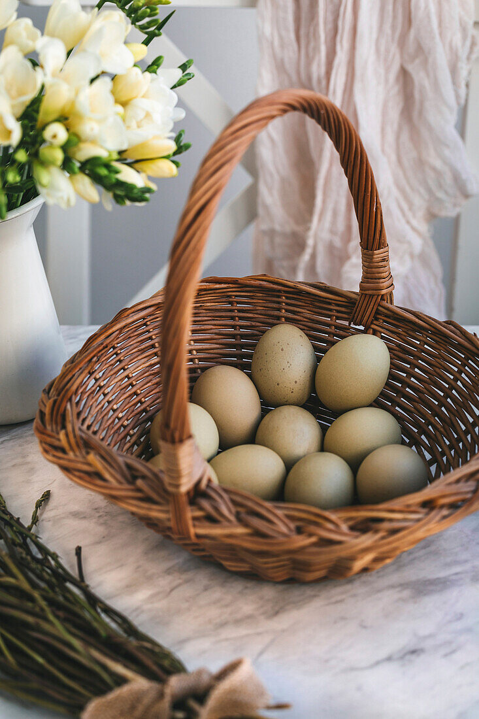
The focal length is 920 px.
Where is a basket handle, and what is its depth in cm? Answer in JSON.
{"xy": [197, 241], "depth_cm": 53.2}
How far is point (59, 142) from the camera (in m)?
0.575
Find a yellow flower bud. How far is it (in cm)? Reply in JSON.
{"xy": [150, 149], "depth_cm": 61.7}
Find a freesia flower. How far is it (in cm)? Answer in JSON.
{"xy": [64, 80], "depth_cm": 58.5}
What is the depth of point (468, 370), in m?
0.721
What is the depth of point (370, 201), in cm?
72.4
